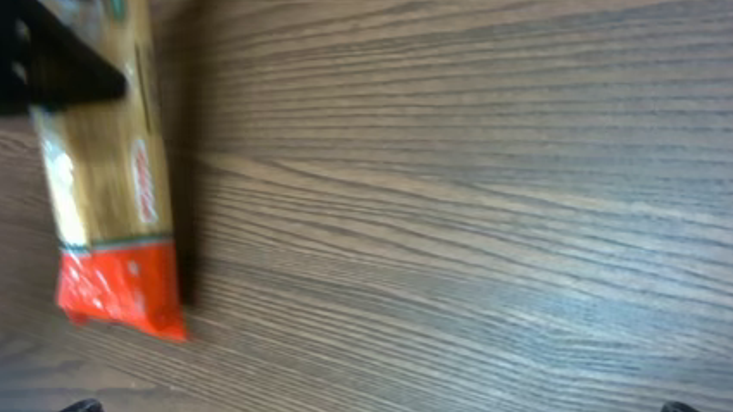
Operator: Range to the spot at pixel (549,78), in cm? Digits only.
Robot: 32.6
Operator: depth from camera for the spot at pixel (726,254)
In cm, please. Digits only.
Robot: 26.7
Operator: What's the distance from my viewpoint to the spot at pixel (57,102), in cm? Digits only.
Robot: 31.0
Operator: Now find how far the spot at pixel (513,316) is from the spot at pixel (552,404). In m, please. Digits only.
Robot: 0.048
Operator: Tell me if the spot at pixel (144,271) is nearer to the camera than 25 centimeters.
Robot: no
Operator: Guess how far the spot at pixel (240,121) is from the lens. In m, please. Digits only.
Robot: 0.403
